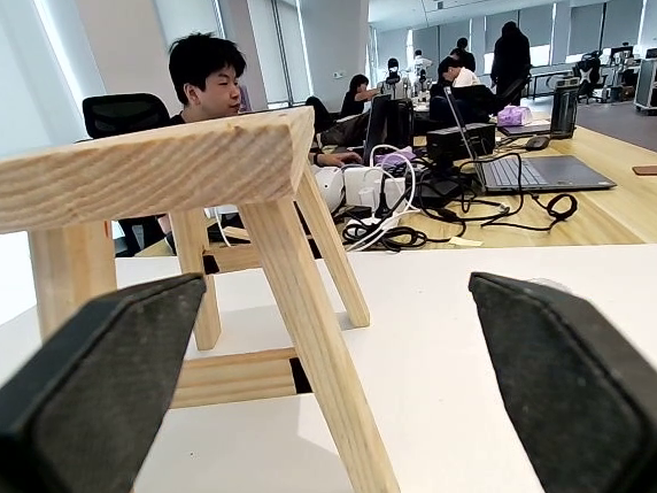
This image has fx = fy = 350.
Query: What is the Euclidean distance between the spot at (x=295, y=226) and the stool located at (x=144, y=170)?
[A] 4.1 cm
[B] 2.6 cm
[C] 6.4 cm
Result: C
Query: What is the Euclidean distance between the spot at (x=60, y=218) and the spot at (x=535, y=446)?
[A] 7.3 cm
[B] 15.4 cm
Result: B
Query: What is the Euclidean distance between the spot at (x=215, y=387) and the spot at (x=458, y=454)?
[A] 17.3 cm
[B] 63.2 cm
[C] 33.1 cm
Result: A
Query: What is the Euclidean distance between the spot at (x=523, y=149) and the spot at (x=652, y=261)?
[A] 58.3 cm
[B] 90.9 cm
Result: B
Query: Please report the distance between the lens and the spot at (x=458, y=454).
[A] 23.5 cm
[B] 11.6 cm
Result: A
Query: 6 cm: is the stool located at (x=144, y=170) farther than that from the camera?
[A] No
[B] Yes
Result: B
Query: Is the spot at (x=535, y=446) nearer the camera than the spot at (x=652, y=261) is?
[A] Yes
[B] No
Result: A
